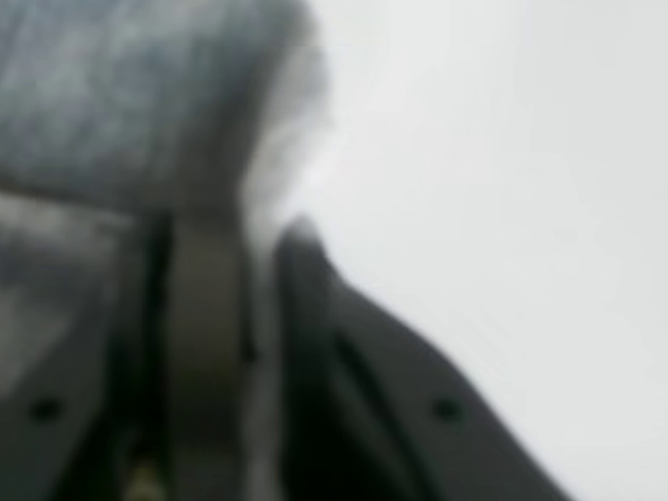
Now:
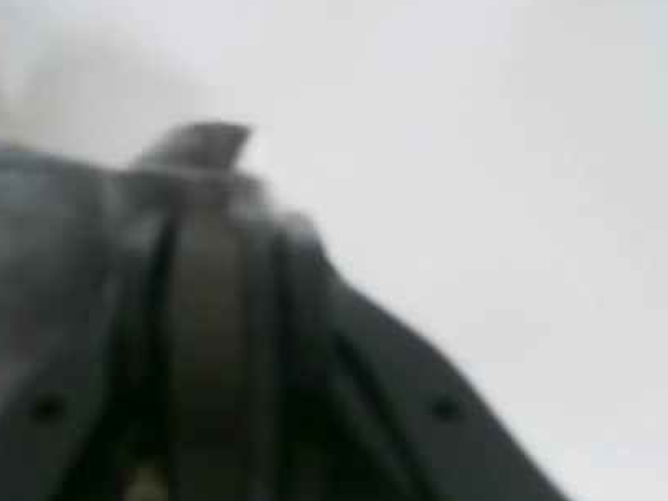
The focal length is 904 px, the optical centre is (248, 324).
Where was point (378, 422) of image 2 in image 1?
on the gripper
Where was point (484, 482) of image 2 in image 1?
on the gripper
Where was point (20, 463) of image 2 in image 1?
on the gripper
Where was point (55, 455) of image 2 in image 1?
on the gripper
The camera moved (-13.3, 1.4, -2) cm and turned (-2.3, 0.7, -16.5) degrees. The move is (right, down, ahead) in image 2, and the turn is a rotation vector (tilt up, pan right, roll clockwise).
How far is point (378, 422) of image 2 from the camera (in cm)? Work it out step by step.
Match in image 1: it moves with the camera, so can't triangulate
Estimated depth ≈ 8.6 cm
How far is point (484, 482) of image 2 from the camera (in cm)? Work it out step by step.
Match in image 1: it moves with the camera, so can't triangulate
Estimated depth ≈ 7.4 cm
